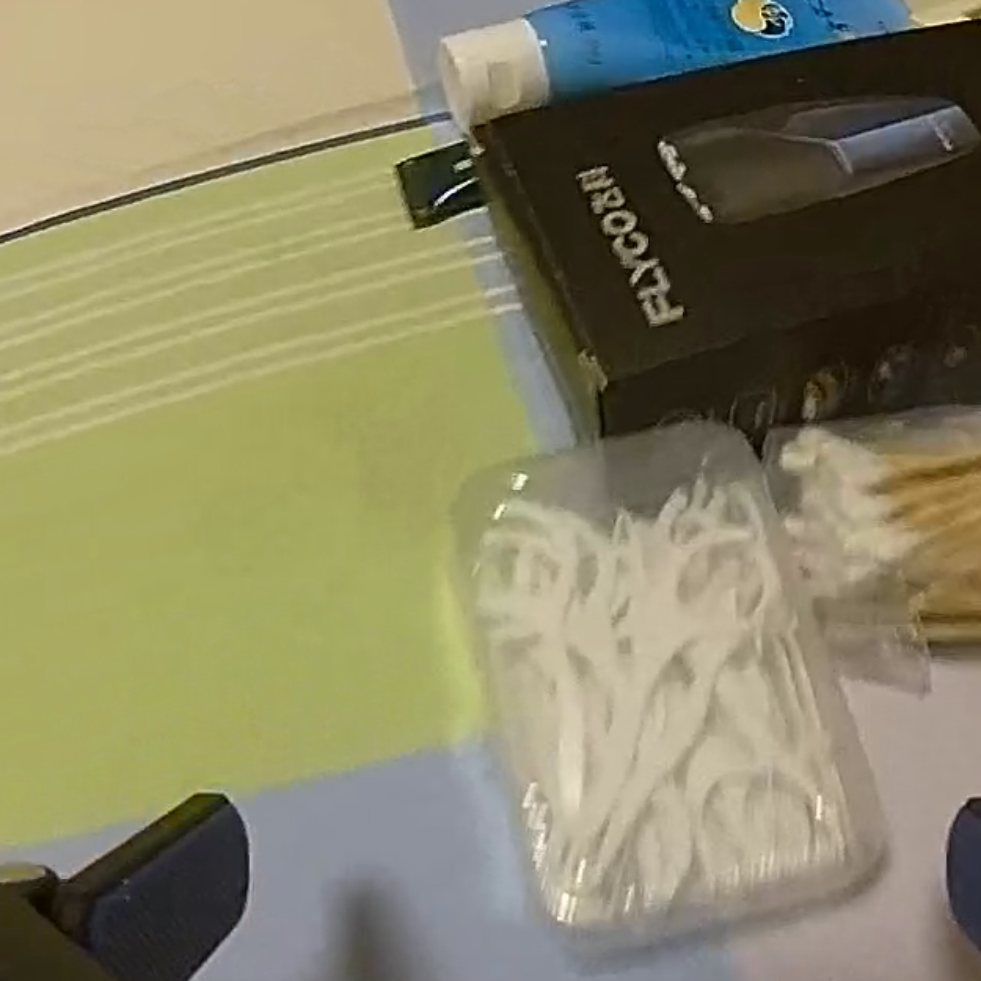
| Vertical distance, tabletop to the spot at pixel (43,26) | 0.00 m |
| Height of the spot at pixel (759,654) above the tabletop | 0.02 m |
